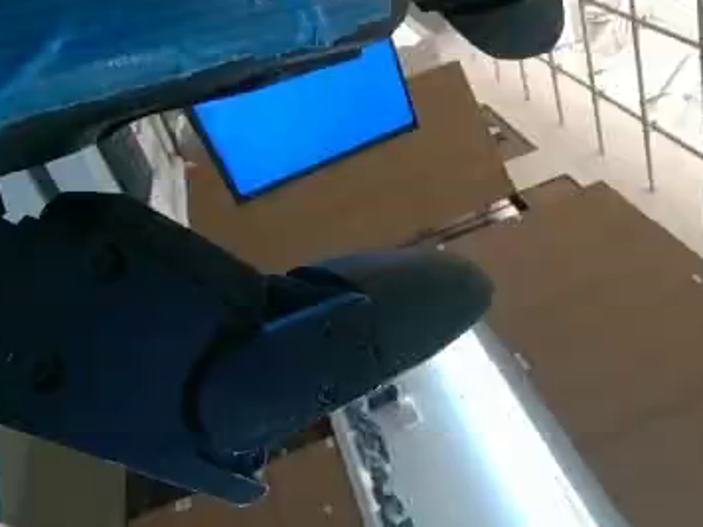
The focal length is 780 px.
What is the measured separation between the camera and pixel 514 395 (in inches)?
116.84

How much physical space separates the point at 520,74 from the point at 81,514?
3.934 m

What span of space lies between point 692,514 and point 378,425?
1.353 meters

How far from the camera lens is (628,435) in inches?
102.95

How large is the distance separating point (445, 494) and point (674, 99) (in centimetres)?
231.1

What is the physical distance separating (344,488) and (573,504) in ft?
2.629

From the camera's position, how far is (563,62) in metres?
4.633

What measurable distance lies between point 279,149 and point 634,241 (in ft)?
8.266

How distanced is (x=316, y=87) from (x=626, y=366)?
79.19 inches

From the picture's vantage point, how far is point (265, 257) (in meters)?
3.643

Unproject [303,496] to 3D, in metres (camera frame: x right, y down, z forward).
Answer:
(-0.169, 0.832, 2.802)

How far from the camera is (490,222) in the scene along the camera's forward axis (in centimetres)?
402.9

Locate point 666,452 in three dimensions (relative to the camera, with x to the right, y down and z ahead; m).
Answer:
(1.044, 0.629, 2.500)

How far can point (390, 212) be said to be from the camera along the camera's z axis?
3.756 m

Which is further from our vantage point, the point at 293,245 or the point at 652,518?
the point at 293,245

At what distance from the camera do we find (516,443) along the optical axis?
9.746 ft

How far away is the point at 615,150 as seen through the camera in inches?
172.66

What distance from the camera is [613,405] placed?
274.4 cm

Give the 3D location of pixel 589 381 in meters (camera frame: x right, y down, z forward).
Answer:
(0.901, 0.449, 2.879)

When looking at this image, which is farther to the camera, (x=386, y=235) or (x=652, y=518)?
(x=386, y=235)
